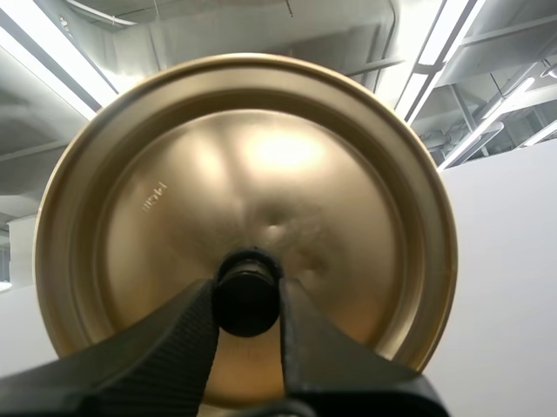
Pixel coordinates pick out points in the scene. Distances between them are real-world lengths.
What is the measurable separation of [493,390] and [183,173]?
41.4cm

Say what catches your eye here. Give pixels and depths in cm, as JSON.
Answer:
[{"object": "lid", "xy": [261, 156], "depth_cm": 15.4}]

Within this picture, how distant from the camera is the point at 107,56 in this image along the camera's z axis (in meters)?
2.104

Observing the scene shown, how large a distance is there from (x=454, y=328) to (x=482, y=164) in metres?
0.237

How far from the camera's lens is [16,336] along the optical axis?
1.591 ft

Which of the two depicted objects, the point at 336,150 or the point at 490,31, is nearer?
the point at 336,150

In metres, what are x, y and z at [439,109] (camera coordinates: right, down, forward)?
(1.846, -1.185, 4.025)

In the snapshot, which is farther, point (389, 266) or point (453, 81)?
point (453, 81)

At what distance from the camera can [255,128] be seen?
0.509ft

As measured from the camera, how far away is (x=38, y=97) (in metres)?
2.009

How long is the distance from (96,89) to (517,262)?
81.80 inches

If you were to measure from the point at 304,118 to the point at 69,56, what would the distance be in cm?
191.2

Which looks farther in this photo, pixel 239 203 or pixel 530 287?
pixel 530 287

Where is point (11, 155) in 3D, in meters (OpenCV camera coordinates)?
(-1.978, -0.377, 2.427)

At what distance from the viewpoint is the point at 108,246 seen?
15.7cm

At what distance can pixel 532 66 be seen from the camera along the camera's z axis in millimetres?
2990

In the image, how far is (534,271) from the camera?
398mm

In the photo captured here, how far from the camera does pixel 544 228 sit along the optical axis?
1.380ft
